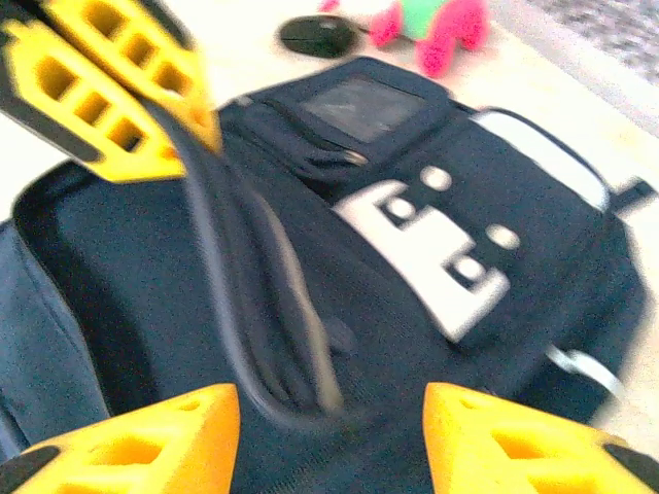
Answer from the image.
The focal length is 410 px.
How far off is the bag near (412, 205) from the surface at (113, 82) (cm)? About 19.5 cm, straight-line.
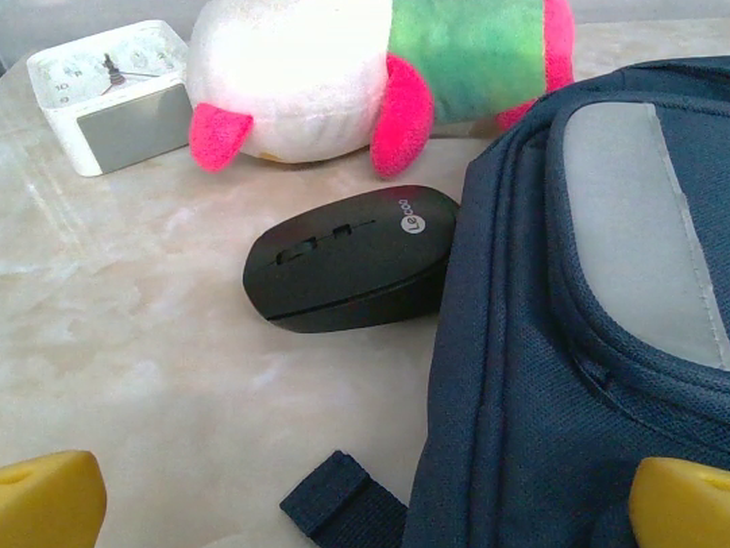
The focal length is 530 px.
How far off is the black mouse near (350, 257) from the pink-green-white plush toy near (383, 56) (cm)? About 10.8 cm, straight-line.
